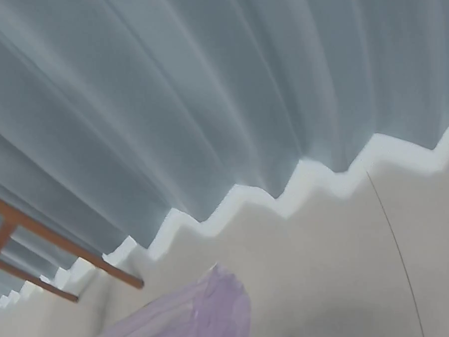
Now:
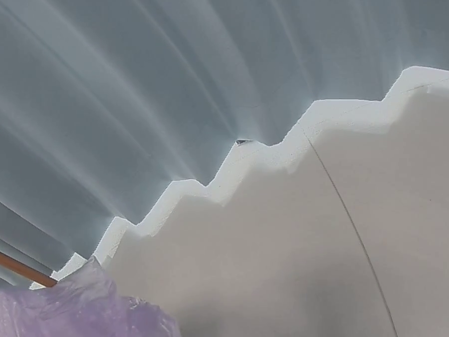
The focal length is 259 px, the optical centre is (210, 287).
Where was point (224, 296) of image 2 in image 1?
[299, 304]
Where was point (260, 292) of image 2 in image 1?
[330, 305]
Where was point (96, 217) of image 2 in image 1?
[156, 209]
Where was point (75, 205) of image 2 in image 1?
[138, 196]
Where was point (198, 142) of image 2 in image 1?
[275, 161]
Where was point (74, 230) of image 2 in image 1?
[135, 219]
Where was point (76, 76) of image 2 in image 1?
[165, 78]
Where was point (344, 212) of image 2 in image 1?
[398, 250]
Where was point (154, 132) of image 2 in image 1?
[240, 147]
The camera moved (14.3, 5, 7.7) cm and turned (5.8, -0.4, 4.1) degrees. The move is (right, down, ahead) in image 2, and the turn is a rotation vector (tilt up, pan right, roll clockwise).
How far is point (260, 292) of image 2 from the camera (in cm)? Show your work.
Match in image 1: (330, 305)
Lens distortion: too large to triangulate
Depth by eye: about 32.7 cm
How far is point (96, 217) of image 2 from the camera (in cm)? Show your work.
Match in image 1: (156, 209)
Lens distortion: too large to triangulate
Depth by eye: about 64.5 cm
